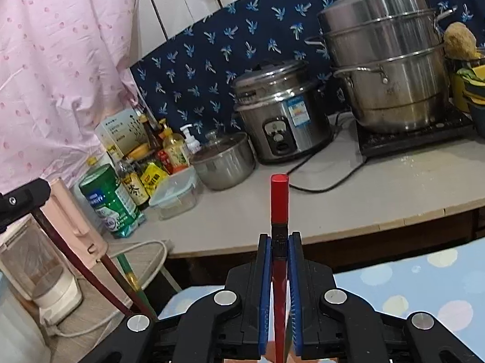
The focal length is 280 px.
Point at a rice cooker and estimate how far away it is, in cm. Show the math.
Position in the image: (280, 107)
Edge pixels: (269, 64), (292, 158)
Size in the image = √((292 - 269)² + (158 - 64)²) = 97 px
Actual size ≈ 26.0 cm
Depth = focal length · actual size / size in the image = 280 · 26.0 / 97 = 75.1 cm
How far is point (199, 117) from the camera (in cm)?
111.9
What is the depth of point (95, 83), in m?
0.842
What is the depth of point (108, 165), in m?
0.722
